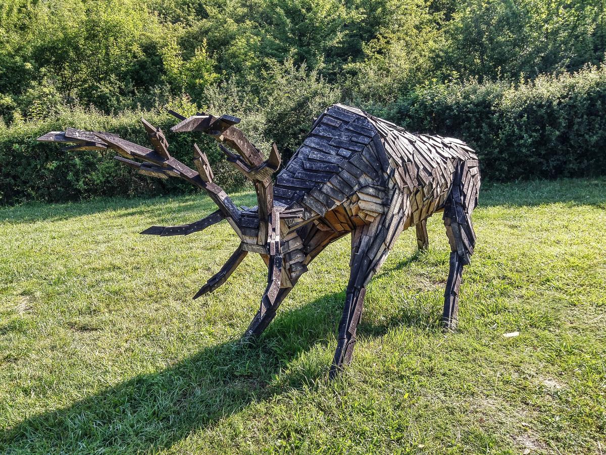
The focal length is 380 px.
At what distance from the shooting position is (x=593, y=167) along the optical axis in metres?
9.77

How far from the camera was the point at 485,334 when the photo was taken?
370cm

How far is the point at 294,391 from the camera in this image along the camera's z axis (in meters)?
3.03

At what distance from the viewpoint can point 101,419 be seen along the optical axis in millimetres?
2838

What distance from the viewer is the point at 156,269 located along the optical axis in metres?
5.78

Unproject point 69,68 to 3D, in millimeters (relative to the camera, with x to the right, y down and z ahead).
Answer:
(-11791, -8035, 19250)

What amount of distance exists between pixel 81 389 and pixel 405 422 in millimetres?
2617

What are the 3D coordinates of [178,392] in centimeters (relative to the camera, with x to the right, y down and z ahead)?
(-101, 132, 306)

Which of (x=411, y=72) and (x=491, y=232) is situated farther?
(x=411, y=72)

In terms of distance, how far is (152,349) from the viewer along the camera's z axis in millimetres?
3723

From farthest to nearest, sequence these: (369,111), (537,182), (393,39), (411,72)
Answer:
(393,39)
(411,72)
(369,111)
(537,182)

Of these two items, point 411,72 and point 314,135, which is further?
point 411,72

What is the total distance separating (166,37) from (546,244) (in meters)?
21.3

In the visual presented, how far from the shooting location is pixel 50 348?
3.86m

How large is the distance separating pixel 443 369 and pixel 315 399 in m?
1.15

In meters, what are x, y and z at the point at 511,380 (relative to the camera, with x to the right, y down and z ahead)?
(1.70, 1.25, 3.11)

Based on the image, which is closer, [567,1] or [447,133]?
[447,133]

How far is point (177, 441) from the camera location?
2.62 metres

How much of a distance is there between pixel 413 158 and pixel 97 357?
347 cm

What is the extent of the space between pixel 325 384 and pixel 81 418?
1.84 m

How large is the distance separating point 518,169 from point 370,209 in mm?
8699

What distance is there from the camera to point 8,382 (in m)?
3.33

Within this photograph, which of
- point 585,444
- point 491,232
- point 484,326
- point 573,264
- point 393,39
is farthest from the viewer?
point 393,39
